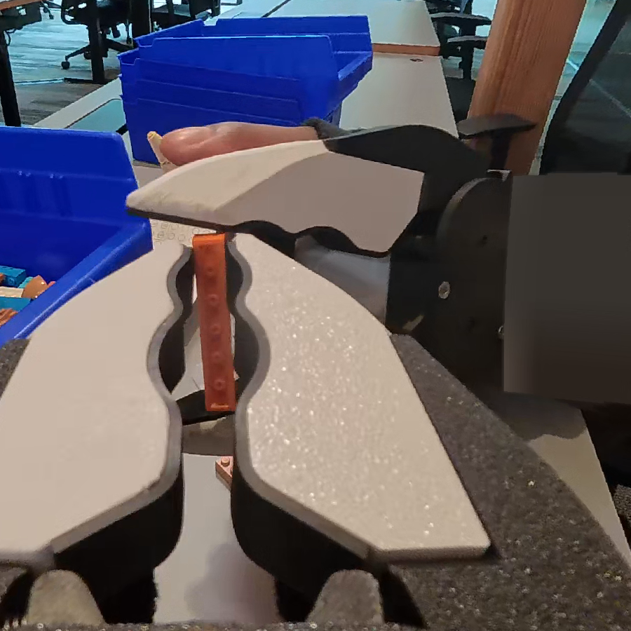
Q1. Is pixel (89, 318) or the long thin orange brick seen at (214, 328) the nearer one?
A. the long thin orange brick seen at (214, 328)
B. pixel (89, 318)
A1. B.

Q2. What distance separates pixel (476, 483) from the camera?
A. 5.3cm
B. 11.1cm
C. 7.7cm
D. 3.7cm
A2. C.

Q3. Is pixel (63, 460) out past 5cm from the camera?
A. Yes
B. No
A3. A.

